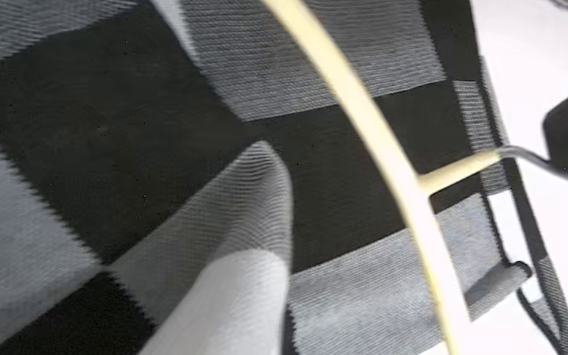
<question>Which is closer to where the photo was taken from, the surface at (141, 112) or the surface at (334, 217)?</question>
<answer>the surface at (141, 112)</answer>
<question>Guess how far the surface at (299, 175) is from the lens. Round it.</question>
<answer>26 centimetres</answer>
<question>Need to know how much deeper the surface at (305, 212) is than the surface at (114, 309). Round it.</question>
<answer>5 centimetres</answer>
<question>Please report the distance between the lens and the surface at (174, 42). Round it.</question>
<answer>23 centimetres</answer>
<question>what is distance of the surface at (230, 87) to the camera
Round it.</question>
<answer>26 centimetres</answer>
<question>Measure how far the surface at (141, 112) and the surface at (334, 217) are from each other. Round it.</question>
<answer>10 centimetres</answer>
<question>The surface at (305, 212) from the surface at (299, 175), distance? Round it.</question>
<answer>2 centimetres</answer>
